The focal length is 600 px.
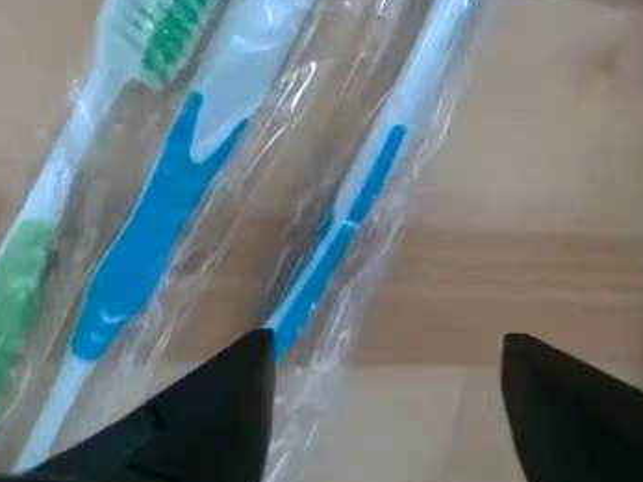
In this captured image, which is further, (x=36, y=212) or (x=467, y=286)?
(x=467, y=286)

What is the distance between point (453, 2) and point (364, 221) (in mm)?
50

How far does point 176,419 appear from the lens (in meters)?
0.071

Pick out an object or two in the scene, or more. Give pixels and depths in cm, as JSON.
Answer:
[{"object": "green toothbrush", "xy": [0, 317], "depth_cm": 12.7}, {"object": "blue toothbrush", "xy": [158, 195], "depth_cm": 12.6}]

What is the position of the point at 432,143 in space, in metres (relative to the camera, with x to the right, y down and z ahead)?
(0.025, -0.022, 0.135)

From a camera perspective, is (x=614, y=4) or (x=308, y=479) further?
(x=308, y=479)

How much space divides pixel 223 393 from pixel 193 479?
0.016m

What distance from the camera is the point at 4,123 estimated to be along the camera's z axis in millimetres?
116

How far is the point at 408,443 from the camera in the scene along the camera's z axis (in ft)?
0.525

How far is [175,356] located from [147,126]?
52mm

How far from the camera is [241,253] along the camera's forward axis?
0.439ft

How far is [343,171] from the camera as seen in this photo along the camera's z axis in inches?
5.23

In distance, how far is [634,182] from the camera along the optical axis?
0.491 feet

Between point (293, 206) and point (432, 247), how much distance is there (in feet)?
0.115

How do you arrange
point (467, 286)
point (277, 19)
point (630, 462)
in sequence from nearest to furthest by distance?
point (630, 462) < point (277, 19) < point (467, 286)

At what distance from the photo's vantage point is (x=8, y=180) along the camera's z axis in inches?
4.71

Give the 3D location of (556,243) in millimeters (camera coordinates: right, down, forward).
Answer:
(59, 1, 150)

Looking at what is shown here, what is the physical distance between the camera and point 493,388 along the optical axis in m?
0.160
